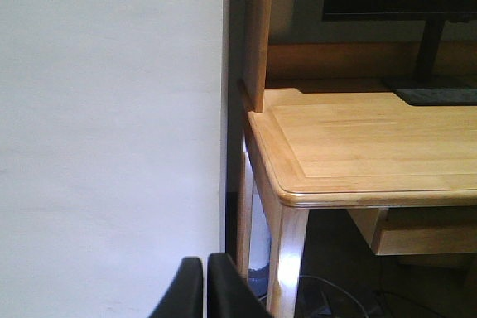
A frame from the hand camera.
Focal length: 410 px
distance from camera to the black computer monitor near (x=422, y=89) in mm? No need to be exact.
about 870 mm
